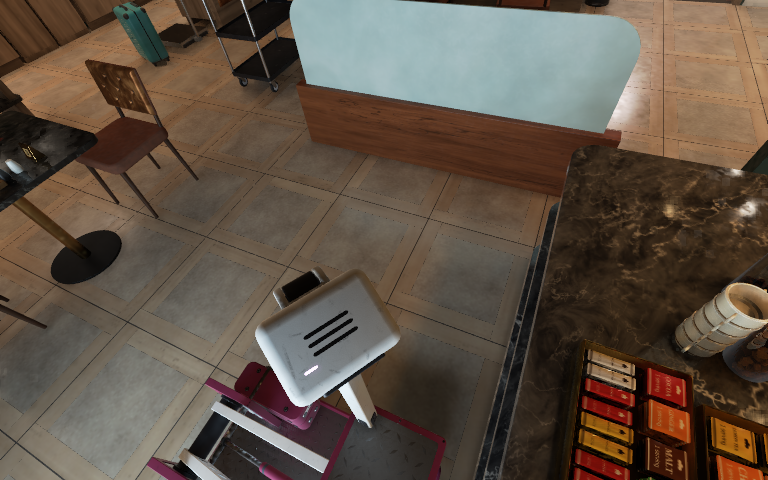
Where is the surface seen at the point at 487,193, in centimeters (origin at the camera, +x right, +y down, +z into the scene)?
(68.1, -30.6, 237.8)

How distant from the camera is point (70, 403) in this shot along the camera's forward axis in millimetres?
1750

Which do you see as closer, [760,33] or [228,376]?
[228,376]

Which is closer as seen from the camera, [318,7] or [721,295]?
[721,295]

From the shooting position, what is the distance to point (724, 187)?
1269 mm

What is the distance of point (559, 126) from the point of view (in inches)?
78.45

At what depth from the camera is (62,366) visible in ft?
6.147

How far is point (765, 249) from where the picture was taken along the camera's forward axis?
3.622 feet

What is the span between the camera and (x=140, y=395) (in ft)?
5.727

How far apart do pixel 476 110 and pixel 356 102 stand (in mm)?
796

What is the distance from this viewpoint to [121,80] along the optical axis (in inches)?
84.56

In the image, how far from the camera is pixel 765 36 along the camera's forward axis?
3.297m

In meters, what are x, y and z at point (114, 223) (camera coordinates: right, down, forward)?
(-1.865, -0.114, 2.502)

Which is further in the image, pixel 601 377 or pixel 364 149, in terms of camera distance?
pixel 364 149

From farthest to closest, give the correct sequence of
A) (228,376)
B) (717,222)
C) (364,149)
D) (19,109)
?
(19,109) → (364,149) → (228,376) → (717,222)

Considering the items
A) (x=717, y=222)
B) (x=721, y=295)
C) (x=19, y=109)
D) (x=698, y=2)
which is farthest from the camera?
(x=698, y=2)

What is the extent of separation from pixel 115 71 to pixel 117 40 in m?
3.391

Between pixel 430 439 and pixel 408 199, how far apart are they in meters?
1.792

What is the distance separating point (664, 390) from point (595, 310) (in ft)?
0.816

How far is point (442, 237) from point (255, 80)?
2.674 metres

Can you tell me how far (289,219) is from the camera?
7.822ft

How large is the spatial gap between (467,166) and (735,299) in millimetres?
1728

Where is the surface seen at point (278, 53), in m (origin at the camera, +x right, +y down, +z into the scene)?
(-1.048, -1.853, 3.592)
